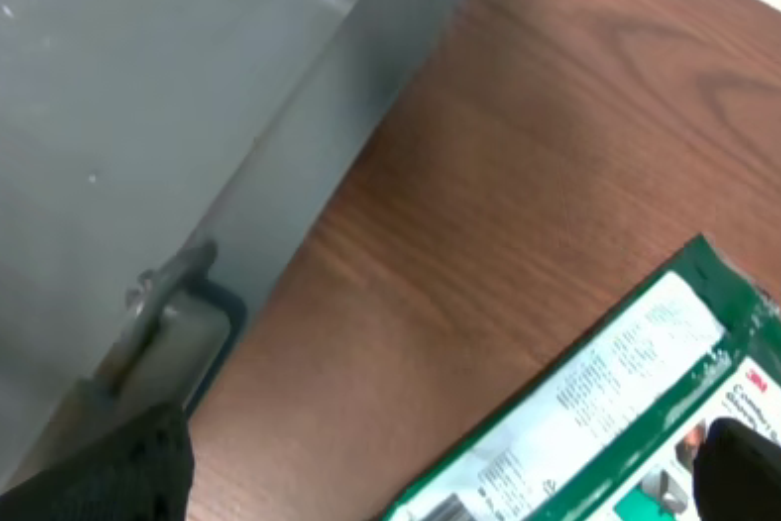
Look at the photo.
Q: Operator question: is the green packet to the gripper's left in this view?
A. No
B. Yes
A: A
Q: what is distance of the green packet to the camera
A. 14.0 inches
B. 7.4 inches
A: A
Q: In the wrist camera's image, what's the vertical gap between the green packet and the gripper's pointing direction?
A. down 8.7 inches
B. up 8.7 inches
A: A
